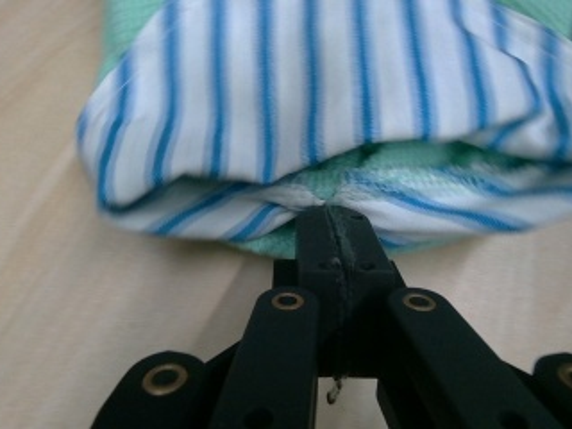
the surface at 435,251 depth (from camera) (centimeters): 12
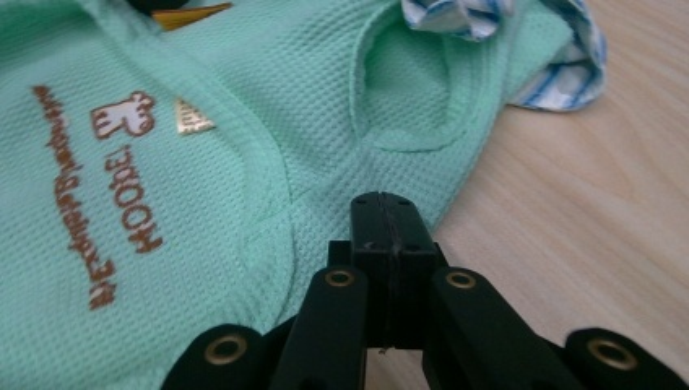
the surface at 77,21 depth (from camera) (centimeters): 15
